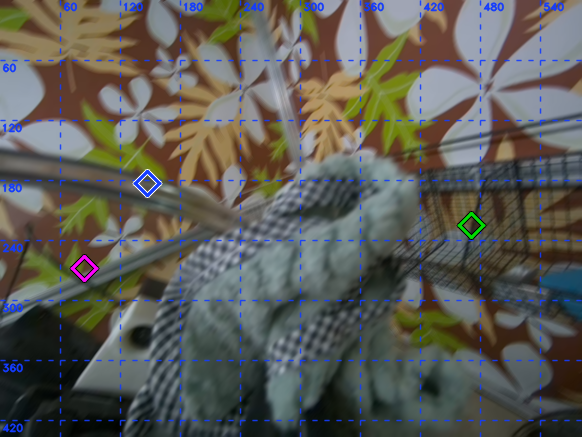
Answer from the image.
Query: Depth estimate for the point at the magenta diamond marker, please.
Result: ~19.7 in.
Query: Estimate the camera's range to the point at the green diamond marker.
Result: ~16.6 in.
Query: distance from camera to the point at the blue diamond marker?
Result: ~2.8 in.
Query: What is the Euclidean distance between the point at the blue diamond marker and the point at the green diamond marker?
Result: ~19.4 in.
